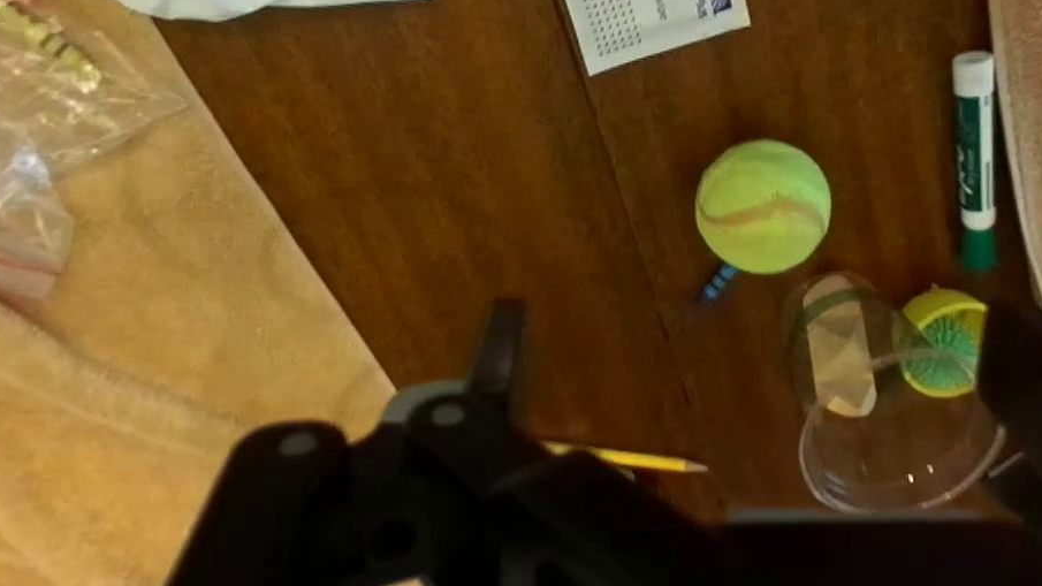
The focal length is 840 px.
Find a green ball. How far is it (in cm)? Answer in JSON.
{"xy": [761, 189], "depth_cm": 38.0}
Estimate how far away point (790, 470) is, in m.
0.527
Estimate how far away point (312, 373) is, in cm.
46.0
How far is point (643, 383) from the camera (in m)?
0.489
